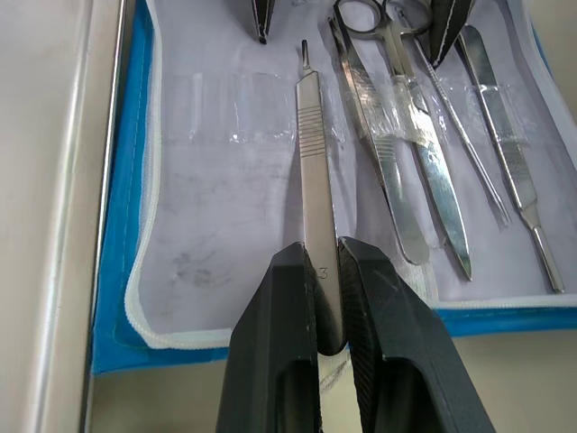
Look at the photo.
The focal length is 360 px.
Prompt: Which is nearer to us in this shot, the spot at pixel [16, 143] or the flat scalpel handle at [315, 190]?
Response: flat scalpel handle at [315, 190]

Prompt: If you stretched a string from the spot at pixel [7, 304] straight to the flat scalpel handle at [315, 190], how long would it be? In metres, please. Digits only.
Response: 0.109

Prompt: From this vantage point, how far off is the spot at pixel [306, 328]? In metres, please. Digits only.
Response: 0.064

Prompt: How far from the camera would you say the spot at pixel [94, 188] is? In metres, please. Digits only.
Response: 0.121

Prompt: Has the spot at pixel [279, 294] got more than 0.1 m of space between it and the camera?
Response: No

